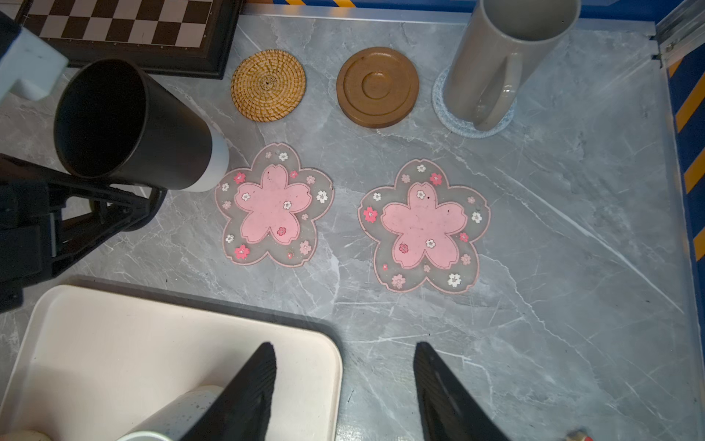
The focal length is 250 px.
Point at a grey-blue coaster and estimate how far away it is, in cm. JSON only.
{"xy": [446, 114], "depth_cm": 31.8}
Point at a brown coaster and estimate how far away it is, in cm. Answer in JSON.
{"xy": [377, 86], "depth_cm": 33.3}
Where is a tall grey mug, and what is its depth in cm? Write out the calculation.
Location: (496, 57)
Edge pixels: (469, 20), (534, 71)
Size in the image = √((534 - 469)² + (71 - 20)²) = 83 px
Actual size ≈ 7.5 cm
Depth = focal length × actual size / size in the image = 250 × 7.5 / 83 = 22.6 cm
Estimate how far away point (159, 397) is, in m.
0.280
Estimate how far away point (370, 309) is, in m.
0.284
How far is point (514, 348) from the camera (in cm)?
26.5
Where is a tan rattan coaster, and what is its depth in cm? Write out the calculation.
Location: (268, 85)
Edge pixels: (234, 105), (302, 66)
Size in the image = √((302 - 234)² + (105 - 66)²) = 78 px
Actual size ≈ 10.9 cm
Depth = focal length × actual size / size in the image = 250 × 10.9 / 78 = 34.9 cm
